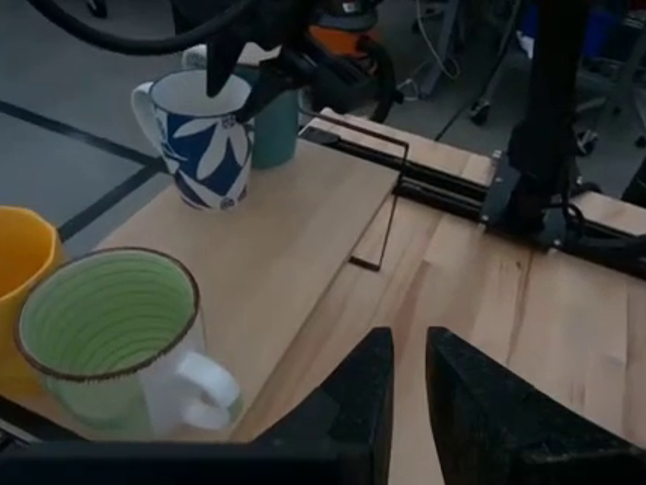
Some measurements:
A gripper closing on the blue mug seen at (203, 142) needs an opening of about 0.086 m.
The handle seen at (222, 413) has a depth from the camera of 0.272 m.
